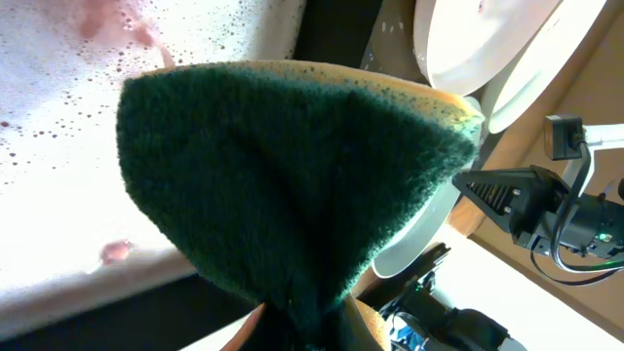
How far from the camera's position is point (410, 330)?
531 mm

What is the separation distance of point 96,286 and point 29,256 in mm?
30

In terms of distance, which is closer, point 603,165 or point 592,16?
point 592,16

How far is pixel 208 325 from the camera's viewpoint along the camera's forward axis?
0.149 meters

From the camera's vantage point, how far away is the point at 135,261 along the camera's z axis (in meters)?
0.139

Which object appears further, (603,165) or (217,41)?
(603,165)

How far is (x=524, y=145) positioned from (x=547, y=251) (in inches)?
18.72

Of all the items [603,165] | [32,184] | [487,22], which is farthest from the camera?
[603,165]

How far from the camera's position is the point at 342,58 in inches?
4.89

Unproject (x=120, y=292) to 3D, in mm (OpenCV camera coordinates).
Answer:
(-87, 52, 141)

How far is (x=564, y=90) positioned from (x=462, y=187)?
573mm

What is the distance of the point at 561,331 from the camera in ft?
2.851

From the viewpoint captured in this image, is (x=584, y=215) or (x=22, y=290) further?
(x=584, y=215)

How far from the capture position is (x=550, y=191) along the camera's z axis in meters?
0.320

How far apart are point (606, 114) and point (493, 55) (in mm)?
765

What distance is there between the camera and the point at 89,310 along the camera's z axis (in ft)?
0.440

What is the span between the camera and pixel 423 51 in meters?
0.189

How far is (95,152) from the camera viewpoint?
10.5cm

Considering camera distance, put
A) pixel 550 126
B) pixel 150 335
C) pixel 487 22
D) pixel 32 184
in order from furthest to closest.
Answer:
pixel 550 126
pixel 487 22
pixel 150 335
pixel 32 184

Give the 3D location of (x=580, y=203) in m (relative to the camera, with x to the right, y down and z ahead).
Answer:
(0.259, 0.026, 0.303)

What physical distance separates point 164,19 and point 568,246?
401mm

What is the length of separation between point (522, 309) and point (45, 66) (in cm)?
116.5

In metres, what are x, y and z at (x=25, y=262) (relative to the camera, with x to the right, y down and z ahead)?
(-0.100, 0.030, 0.109)
